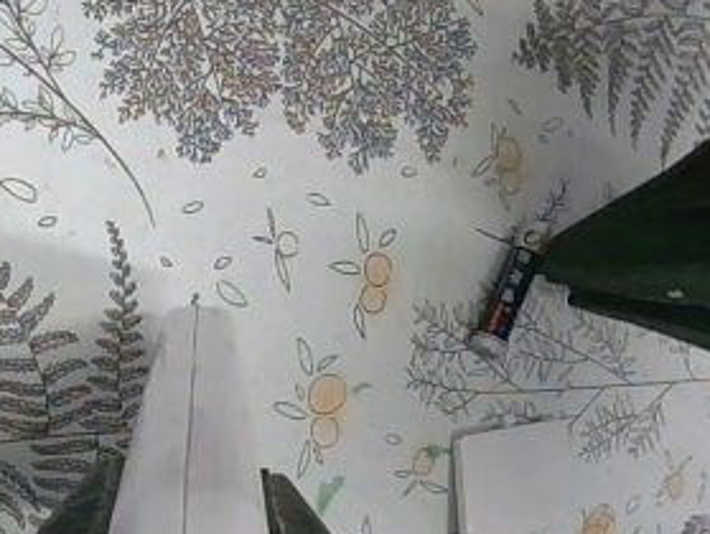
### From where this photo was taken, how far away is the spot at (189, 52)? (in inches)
Roughly 9.2 in from the viewpoint.

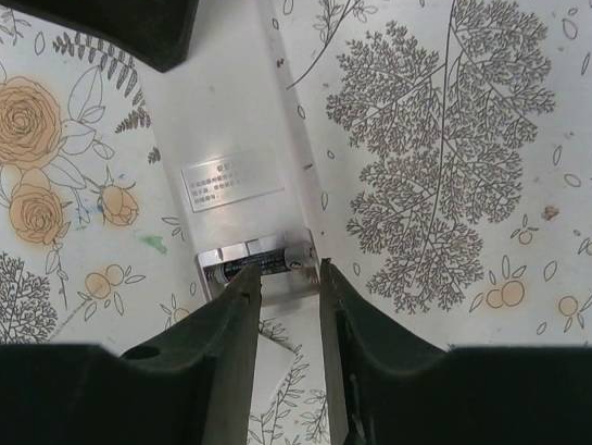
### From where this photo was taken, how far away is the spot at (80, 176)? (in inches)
Roughly 7.5 in from the viewpoint.

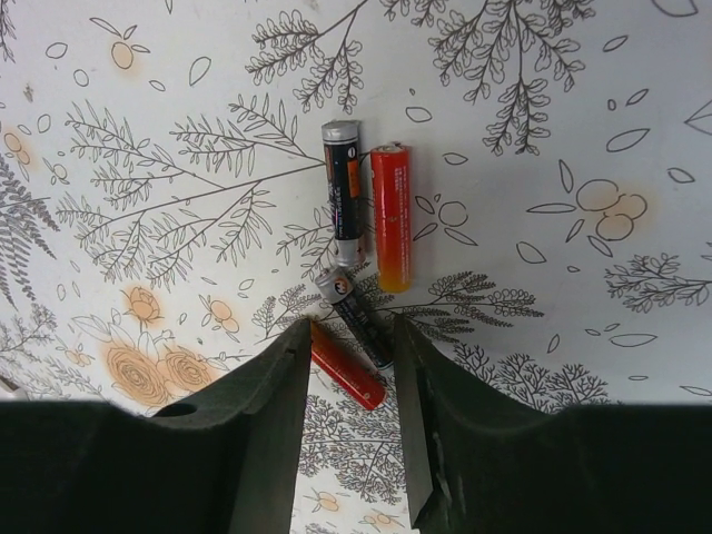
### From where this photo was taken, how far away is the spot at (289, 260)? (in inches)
Roughly 6.1 in from the viewpoint.

